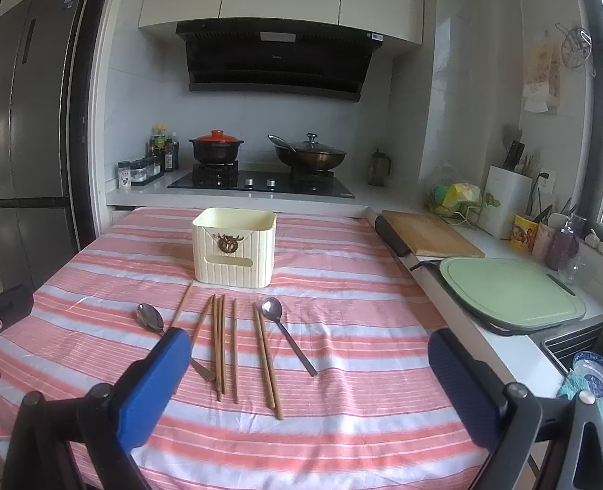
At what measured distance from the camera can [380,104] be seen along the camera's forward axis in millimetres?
1377

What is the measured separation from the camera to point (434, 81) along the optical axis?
0.907 metres

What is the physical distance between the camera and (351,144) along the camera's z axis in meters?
1.458

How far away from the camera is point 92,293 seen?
458 mm

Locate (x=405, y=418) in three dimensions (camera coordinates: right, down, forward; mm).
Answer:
(131, 221, 299)

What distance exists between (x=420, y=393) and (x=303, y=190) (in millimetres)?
900

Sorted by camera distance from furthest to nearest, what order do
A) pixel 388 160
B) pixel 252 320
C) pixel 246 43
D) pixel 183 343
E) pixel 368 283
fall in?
pixel 388 160 → pixel 246 43 → pixel 368 283 → pixel 252 320 → pixel 183 343

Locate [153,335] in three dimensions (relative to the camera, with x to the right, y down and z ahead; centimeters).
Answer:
(-23.7, 14.4, 39.8)

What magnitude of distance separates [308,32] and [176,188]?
0.824 meters

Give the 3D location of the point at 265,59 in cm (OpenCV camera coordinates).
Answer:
(-17.3, -85.7, 112.0)

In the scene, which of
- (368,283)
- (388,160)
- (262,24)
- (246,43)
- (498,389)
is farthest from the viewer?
(388,160)

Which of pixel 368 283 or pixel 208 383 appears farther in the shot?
pixel 368 283

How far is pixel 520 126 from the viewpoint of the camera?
2.651ft

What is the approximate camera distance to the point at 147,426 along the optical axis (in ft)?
0.222

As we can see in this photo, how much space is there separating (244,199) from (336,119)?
76.6 centimetres

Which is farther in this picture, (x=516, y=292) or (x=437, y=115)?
(x=437, y=115)

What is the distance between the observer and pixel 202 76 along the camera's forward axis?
117.3cm

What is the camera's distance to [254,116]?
137.8 cm

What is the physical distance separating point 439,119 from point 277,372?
1073mm

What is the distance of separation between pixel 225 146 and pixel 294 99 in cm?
49.1

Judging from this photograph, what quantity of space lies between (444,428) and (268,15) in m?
1.329

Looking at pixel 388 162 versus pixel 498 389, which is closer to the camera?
pixel 498 389

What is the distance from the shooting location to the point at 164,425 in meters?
0.256
